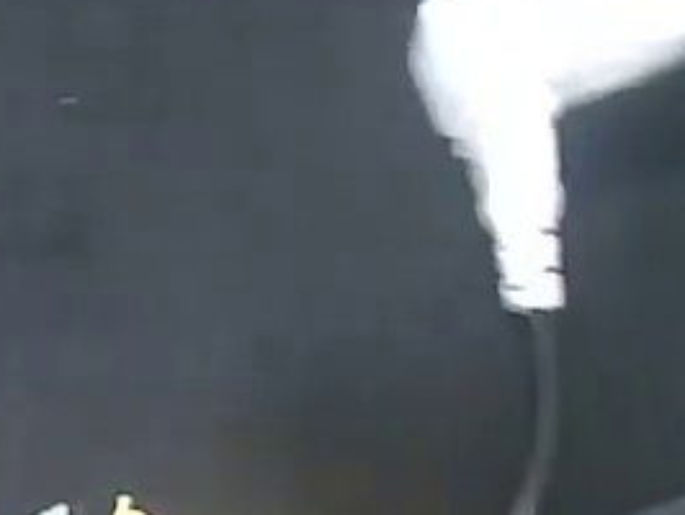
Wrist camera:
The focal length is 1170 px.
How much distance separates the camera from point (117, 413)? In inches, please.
Approx. 8.1 in
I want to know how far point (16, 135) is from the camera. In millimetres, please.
Approx. 218 mm
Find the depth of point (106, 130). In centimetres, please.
Approx. 22.2 cm
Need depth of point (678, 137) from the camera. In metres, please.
Approx. 0.253 m
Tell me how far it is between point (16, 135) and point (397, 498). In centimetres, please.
Approx. 9.8 cm
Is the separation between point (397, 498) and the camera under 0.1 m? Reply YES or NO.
NO
